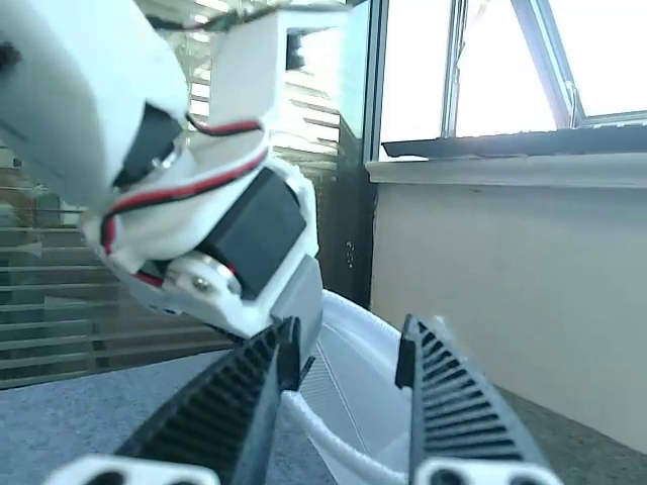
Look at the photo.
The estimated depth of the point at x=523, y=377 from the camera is 54.1 centimeters.
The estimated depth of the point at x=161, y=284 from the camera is 12.5 centimeters.
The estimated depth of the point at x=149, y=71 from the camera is 10.6 centimeters.
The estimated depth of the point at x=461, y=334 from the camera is 62.1 centimeters.
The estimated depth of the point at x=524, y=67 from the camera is 95.3 centimeters.
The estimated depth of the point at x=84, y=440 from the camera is 41.6 centimeters.
